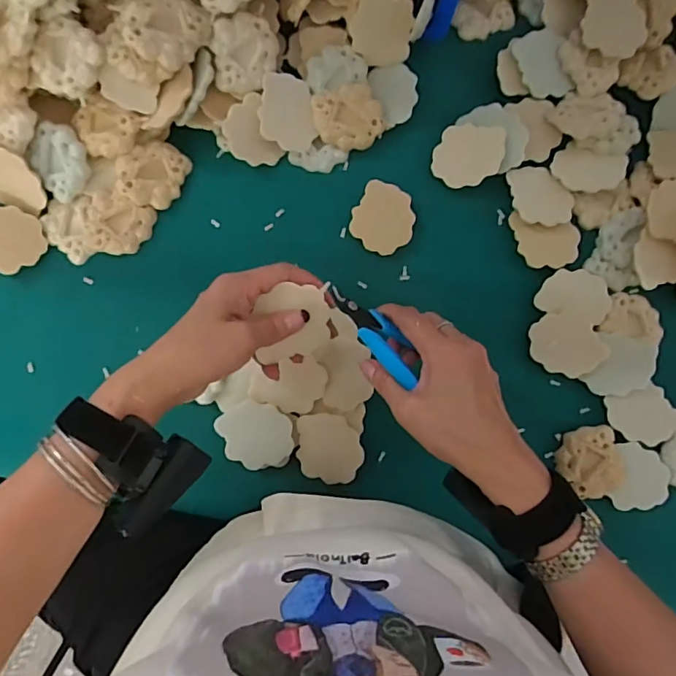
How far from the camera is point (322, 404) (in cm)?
45.1

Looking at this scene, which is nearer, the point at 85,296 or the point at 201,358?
the point at 201,358

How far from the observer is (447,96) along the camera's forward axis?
0.479 metres

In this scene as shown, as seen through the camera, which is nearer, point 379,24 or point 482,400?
point 482,400

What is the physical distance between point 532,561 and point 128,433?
25.7 cm

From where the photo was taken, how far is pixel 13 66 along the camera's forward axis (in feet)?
1.344

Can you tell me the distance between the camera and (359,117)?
46.3 centimetres

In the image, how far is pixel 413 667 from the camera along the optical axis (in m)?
0.182

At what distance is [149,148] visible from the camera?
1.498 feet

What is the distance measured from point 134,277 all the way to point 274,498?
0.797 ft

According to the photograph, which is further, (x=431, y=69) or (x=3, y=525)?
(x=431, y=69)

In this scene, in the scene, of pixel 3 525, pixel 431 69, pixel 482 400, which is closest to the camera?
pixel 3 525

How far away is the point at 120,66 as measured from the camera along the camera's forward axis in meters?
0.422

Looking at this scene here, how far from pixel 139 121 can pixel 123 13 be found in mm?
79

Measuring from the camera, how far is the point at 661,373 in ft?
1.479

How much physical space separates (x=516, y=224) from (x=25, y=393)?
475 millimetres

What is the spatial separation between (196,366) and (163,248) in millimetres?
204

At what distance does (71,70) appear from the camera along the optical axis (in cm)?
41.1

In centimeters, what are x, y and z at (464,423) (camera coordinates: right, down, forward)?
(7.9, 5.3, 31.6)

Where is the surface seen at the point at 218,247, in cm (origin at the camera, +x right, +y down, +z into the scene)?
(-11.3, -8.5, 48.0)

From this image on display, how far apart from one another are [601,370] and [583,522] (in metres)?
0.190

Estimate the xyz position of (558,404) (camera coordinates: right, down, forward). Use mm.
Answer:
(203, 61, 470)

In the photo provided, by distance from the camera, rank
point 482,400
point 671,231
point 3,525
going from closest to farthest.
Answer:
point 3,525 < point 482,400 < point 671,231
